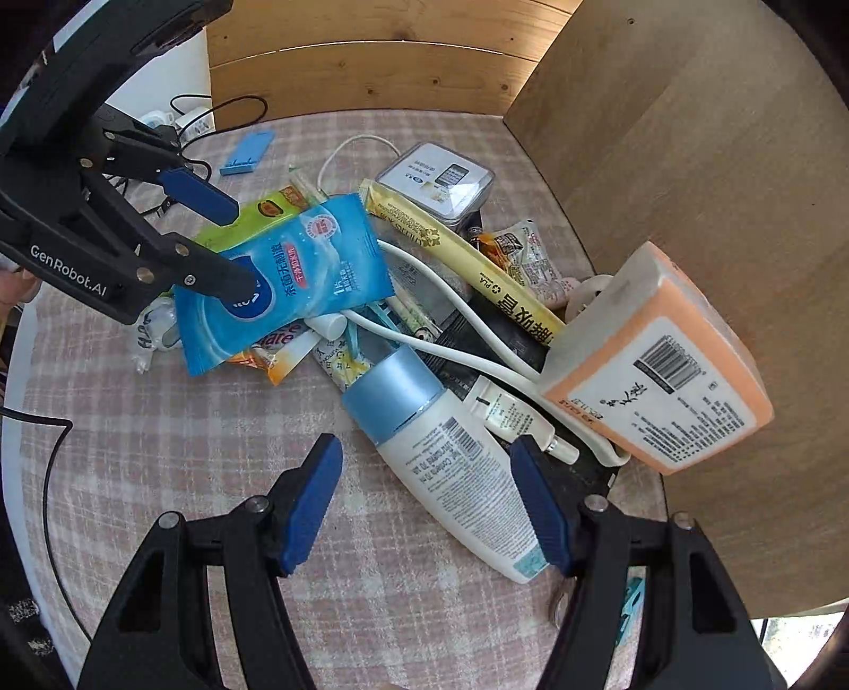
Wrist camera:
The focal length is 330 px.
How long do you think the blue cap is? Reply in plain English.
Around 4 cm long.
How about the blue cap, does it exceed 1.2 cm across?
Yes.
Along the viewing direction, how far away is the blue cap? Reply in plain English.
I'd say 14 cm.
